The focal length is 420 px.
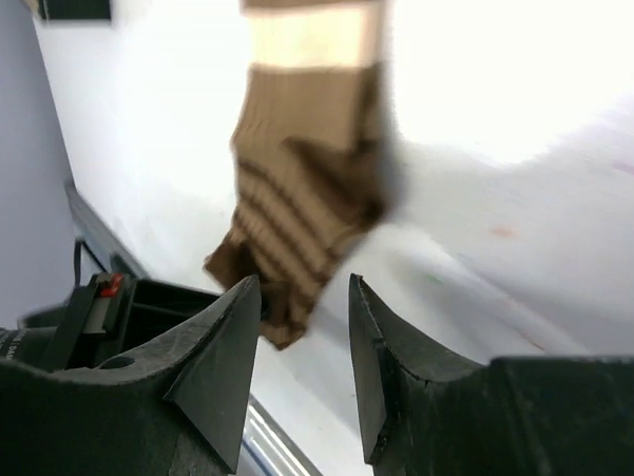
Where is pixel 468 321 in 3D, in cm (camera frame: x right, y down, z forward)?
(6.0, 3.3, 16.4)

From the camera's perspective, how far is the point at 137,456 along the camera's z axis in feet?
0.19

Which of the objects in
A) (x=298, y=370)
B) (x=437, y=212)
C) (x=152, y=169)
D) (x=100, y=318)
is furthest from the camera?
(x=152, y=169)

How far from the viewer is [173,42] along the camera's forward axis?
267 millimetres

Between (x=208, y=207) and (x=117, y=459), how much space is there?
265 mm

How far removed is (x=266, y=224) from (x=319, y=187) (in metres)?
0.06

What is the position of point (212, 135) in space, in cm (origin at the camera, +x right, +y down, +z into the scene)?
(-6.8, -6.6, 26.8)

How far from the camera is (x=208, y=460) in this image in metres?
0.08

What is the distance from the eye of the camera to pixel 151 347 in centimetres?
8.5

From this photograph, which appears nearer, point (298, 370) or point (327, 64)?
point (327, 64)

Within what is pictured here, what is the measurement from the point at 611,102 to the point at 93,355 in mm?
214

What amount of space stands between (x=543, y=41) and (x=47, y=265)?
79.3cm

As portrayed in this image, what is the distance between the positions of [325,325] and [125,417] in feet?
0.64

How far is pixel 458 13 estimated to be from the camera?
0.13 metres

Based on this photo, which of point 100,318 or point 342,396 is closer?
point 100,318

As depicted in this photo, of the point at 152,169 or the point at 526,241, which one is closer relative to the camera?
the point at 526,241

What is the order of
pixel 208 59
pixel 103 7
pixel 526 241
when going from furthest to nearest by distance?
pixel 103 7
pixel 208 59
pixel 526 241

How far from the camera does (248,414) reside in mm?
375

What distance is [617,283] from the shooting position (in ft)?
0.39

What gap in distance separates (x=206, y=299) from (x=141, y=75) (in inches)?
7.50

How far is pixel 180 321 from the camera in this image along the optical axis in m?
0.23

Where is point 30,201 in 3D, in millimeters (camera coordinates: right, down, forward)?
(-444, -57, 635)

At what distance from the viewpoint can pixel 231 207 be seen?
280 millimetres
